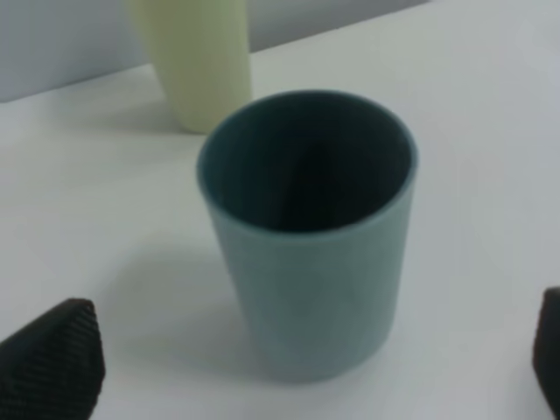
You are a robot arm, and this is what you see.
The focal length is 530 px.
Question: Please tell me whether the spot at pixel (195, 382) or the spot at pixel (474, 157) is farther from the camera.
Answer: spot at pixel (474, 157)

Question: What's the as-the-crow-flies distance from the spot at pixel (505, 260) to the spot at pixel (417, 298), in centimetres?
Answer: 5

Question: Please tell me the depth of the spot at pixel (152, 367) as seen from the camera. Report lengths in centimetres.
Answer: 24

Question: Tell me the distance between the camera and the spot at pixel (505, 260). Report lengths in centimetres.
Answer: 27

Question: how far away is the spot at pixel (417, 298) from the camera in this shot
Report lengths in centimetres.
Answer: 26

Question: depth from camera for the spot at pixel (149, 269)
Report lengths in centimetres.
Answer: 29

